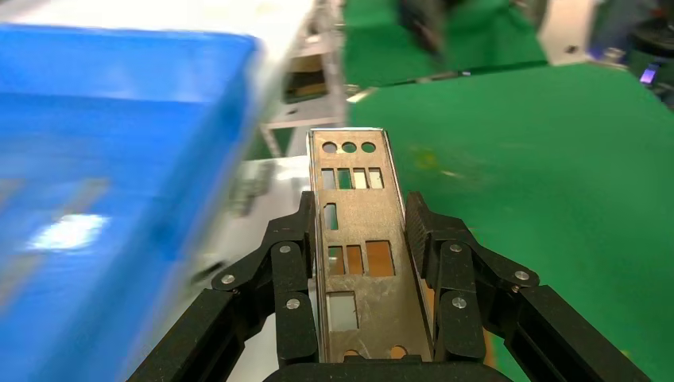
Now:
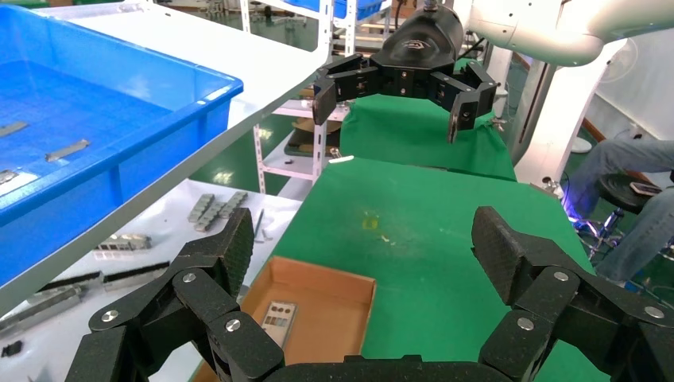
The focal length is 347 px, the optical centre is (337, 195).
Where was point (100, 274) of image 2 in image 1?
hidden
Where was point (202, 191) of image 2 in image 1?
hidden
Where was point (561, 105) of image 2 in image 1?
out of view
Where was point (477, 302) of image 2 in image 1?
[579, 218]
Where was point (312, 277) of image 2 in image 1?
hidden
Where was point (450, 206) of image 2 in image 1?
[504, 114]
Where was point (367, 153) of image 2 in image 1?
[376, 78]
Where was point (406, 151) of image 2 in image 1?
[418, 63]
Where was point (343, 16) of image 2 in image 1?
out of view
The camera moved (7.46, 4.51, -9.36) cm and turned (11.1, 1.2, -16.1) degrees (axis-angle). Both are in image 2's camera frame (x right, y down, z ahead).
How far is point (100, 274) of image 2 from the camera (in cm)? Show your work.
In image 1: hidden, so can't triangulate
Estimated depth ~ 71.5 cm
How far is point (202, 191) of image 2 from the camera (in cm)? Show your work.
In image 1: hidden, so can't triangulate
Estimated depth ~ 103.0 cm
